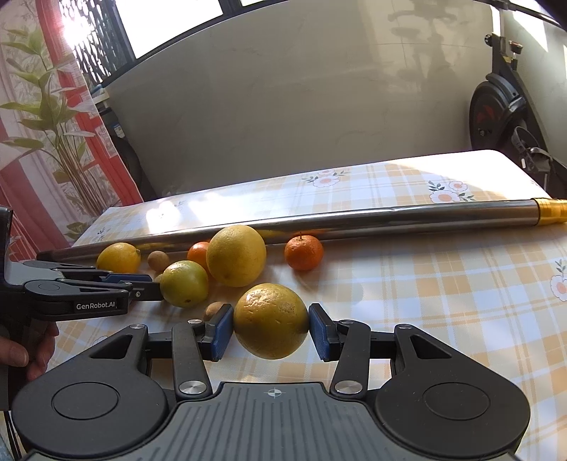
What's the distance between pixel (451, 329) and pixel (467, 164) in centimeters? Just about 29.7 centimetres.
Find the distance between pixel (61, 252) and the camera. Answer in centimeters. I'd say 44.8 centimetres.
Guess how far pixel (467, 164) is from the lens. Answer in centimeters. I'd say 31.0 centimetres.
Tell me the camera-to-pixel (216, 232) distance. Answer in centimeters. Somewhere near 29.9 centimetres.
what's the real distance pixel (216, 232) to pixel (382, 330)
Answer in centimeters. The distance is about 20.5 centimetres.
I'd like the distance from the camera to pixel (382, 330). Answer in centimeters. Its depth is about 17.7 centimetres.
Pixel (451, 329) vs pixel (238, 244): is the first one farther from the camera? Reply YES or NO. NO
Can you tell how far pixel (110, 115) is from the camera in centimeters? 133.8 centimetres from the camera.
